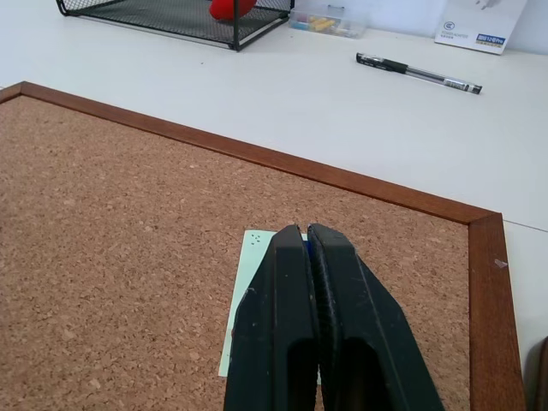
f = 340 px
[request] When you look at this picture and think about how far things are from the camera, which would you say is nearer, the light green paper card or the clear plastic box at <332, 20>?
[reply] light green paper card
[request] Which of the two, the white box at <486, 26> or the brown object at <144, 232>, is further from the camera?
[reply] white box
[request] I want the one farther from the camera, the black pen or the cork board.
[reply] black pen
